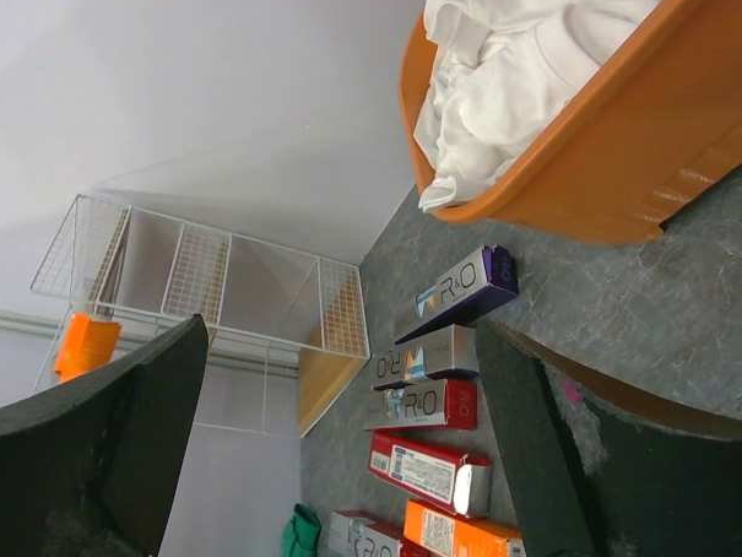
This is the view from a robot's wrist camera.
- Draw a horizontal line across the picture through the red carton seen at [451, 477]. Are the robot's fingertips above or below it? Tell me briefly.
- In the picture, the robot's fingertips are above the red carton seen at [451, 477].
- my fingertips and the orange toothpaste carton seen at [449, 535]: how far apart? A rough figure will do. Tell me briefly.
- Approximately 395 mm.
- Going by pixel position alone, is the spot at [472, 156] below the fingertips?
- No.
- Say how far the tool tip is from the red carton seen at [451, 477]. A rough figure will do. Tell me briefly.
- 376 mm from the fingertips.
